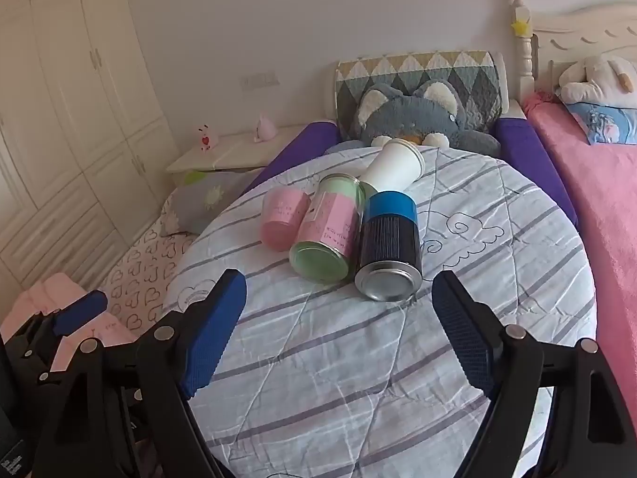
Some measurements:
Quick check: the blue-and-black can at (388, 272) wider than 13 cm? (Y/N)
N.
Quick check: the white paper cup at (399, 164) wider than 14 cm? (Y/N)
N.
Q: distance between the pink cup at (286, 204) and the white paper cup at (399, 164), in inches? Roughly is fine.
Around 6 in.
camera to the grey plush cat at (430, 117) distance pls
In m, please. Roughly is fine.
Around 0.93 m.
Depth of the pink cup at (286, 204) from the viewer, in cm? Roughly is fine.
Around 37 cm.
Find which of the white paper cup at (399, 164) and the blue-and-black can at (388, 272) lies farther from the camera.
The white paper cup.
